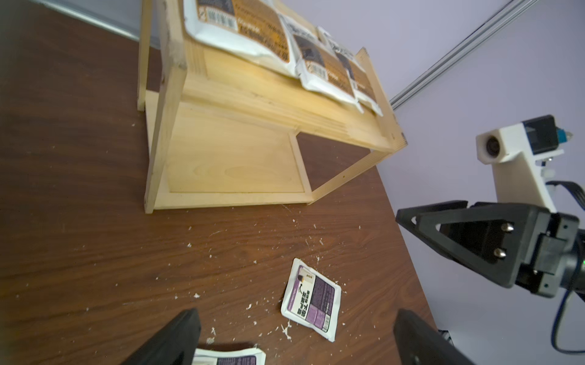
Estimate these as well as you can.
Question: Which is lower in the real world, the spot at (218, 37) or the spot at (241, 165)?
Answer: the spot at (241, 165)

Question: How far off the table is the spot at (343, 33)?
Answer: 188 mm

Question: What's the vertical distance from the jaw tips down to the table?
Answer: 239 mm

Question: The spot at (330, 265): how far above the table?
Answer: 0 mm

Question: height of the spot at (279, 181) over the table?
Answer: 23 mm

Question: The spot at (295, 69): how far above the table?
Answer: 232 mm

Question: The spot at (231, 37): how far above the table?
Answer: 235 mm

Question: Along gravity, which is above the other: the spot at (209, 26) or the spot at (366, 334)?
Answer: the spot at (209, 26)

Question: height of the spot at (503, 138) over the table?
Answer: 322 mm

